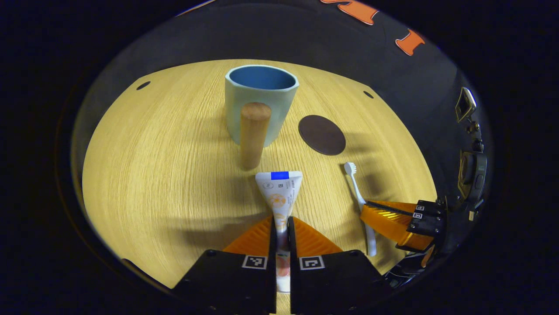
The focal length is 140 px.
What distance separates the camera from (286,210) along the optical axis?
0.426 ft

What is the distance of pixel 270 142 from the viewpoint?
204mm

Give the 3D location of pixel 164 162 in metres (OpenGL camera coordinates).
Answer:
(-0.175, -0.002, -0.159)

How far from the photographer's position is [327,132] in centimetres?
25.7

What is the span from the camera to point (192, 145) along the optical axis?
0.182 m

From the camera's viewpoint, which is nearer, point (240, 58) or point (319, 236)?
point (319, 236)

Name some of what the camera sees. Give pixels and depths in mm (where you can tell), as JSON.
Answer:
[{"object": "coaster", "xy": [321, 134], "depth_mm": 249}, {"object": "white toothpaste tube", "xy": [279, 192], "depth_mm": 143}, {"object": "toothbrush", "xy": [357, 194], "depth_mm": 192}, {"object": "pale blue cup", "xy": [260, 103]}, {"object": "wooden handle", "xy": [253, 134]}]

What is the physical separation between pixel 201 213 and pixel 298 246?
0.123 m

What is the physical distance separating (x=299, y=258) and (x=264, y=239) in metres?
0.037

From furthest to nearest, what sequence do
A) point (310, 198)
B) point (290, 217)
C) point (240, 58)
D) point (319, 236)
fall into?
point (240, 58) → point (310, 198) → point (290, 217) → point (319, 236)

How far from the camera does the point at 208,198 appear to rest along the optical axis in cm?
15.3

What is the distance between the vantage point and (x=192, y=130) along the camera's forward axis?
0.634 ft

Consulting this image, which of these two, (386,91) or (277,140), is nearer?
(277,140)

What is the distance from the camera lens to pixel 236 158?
188mm

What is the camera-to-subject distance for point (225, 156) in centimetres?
18.6

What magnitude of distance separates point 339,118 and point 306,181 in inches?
8.18

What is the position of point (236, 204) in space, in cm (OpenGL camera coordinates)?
(-5.2, -5.9, -15.6)

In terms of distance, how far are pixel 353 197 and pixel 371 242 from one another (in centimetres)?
9.4
